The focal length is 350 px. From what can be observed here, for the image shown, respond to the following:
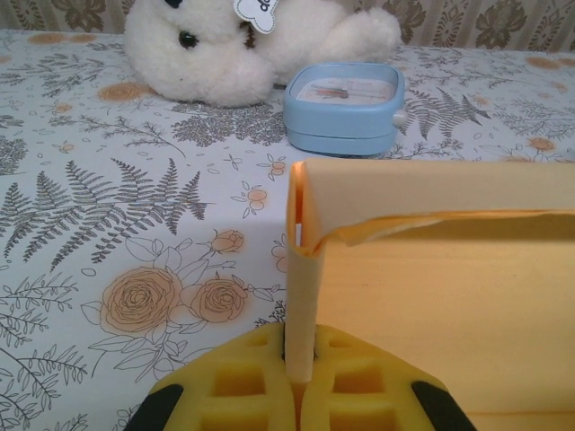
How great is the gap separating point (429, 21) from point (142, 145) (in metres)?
0.42

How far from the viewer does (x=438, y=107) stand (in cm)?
34.5

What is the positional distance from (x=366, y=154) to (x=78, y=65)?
323mm

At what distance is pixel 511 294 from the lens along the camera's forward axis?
113mm

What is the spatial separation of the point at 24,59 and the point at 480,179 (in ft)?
1.55

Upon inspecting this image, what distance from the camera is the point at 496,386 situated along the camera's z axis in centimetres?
12.9

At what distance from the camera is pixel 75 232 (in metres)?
0.21

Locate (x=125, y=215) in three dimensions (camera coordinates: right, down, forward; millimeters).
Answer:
(-105, -1, 222)

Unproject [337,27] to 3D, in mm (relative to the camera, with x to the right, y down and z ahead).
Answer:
(42, -169, 310)

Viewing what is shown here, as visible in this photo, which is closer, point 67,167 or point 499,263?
point 499,263

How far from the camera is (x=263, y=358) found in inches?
2.84

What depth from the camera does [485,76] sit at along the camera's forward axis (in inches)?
15.89

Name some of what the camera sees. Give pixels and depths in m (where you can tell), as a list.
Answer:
- bear (243,45): 0.293 m
- clock (346,103)

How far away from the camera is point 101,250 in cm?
20.2

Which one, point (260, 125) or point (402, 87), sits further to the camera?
point (260, 125)

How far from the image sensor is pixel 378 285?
0.11 metres

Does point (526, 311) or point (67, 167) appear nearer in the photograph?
point (526, 311)

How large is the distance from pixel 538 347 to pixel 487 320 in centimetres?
2.5
